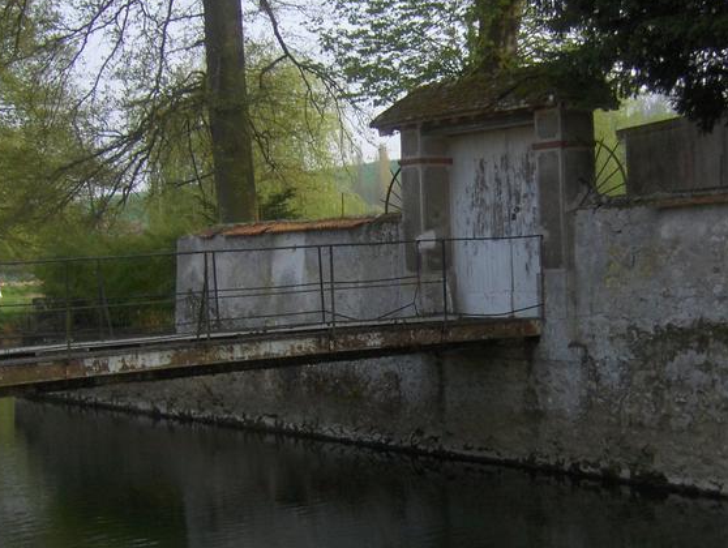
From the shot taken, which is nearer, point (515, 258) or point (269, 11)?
point (515, 258)

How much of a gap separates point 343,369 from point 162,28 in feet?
20.9

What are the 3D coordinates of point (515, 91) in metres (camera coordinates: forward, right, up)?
(13.62, 1.65, 1.98)

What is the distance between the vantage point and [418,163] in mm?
14935

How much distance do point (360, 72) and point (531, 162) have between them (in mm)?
5581

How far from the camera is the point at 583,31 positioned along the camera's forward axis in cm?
1267

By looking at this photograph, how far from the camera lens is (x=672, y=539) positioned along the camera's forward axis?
34.1ft

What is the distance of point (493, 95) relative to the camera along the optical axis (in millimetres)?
13935

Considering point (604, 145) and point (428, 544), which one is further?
point (604, 145)

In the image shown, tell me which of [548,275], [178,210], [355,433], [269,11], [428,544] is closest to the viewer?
[428,544]

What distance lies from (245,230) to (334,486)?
5436 mm

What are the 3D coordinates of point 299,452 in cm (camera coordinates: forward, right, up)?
(1624, -84, -232)

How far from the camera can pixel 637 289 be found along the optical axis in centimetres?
1258

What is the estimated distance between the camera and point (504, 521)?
452 inches

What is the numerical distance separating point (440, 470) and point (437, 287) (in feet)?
7.38

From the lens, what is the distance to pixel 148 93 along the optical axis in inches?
769

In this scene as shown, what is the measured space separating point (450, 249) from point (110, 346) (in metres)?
5.24

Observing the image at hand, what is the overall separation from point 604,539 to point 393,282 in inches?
216

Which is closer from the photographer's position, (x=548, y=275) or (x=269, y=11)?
(x=548, y=275)

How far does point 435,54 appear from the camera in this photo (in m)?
18.5

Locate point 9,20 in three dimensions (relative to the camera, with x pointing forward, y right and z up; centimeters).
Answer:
(1873, -522, 374)

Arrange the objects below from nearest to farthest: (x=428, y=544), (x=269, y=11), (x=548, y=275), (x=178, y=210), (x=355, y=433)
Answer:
1. (x=428, y=544)
2. (x=548, y=275)
3. (x=355, y=433)
4. (x=269, y=11)
5. (x=178, y=210)

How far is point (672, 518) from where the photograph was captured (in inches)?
438
